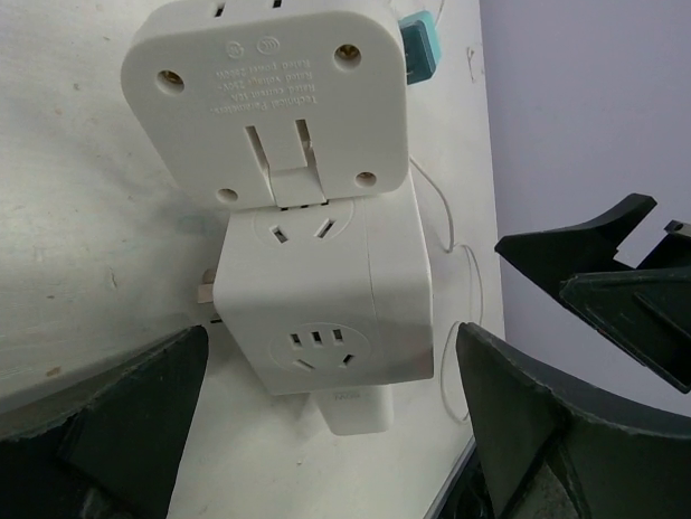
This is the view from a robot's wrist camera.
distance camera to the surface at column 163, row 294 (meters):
0.147
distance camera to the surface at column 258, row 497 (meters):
0.179
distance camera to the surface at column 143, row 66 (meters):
0.092
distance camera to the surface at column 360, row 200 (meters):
0.129
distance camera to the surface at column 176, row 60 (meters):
0.091
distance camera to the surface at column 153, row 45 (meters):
0.089
